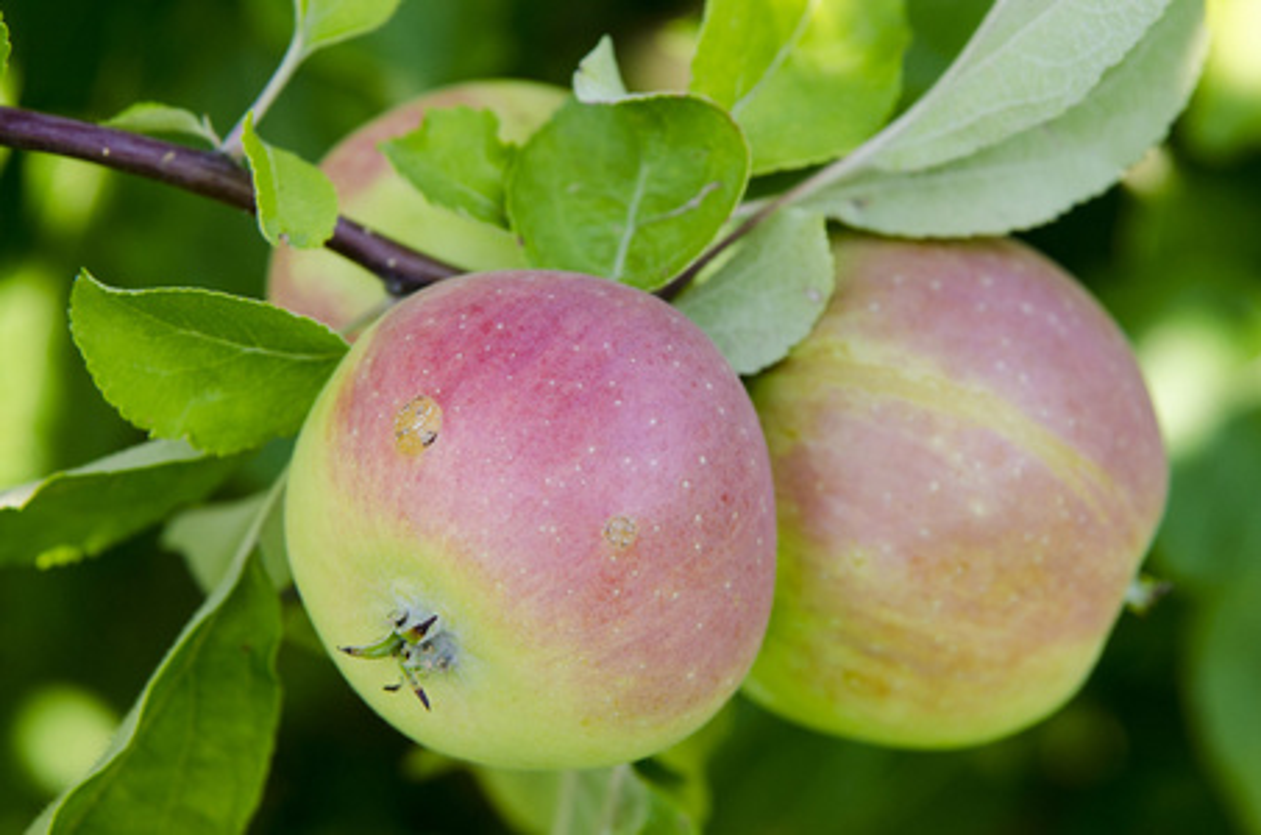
Q: narrower than 0.07 m, the fruit cluster?
A: no
Q: open gripper how much for the apple seen at (953, 494), in meters?
A: 0.077 m
Q: How far off is the fruit cluster from whoever took this picture, in meters?
A: 0.294 m
Q: What's the apple calyx seen at (413, 649)'s width, in meters?
A: 0.015 m
Q: The apple seen at (953, 494) from the fruit cluster seen at (708, 494), distance, in meters?
A: 0.053 m
